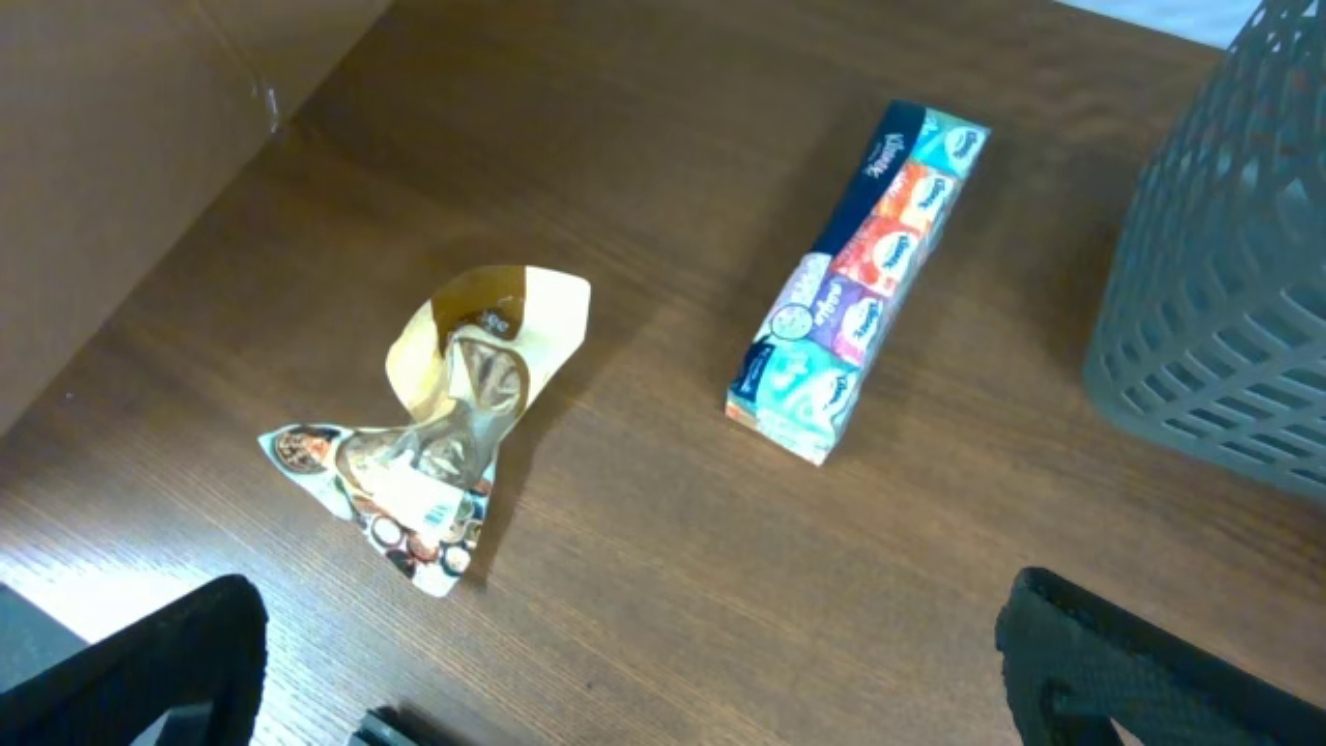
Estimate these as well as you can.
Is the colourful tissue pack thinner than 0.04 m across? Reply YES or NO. NO.
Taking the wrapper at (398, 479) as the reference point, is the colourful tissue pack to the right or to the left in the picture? Right.
